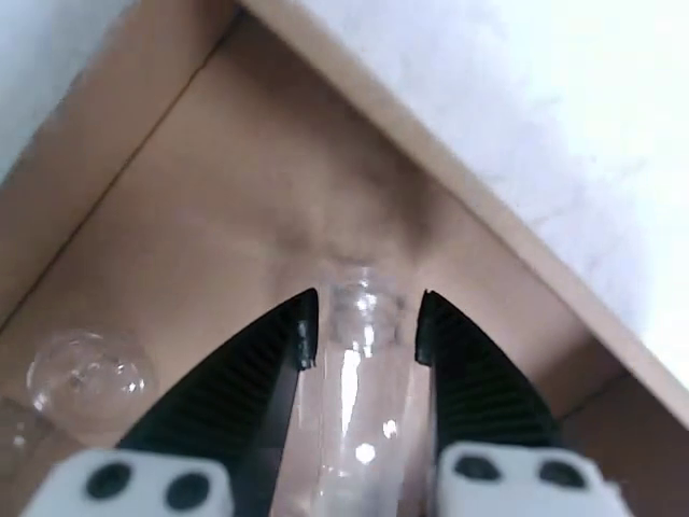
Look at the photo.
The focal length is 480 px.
Let's figure out how wide the upright bottle is.
A. 2.6 centimeters
B. 1.7 centimeters
C. 4.2 centimeters
D. 1.0 centimeters
C

Of the two, the cardboard box and the upright bottle, which one is farther back?
A. the upright bottle
B. the cardboard box
A

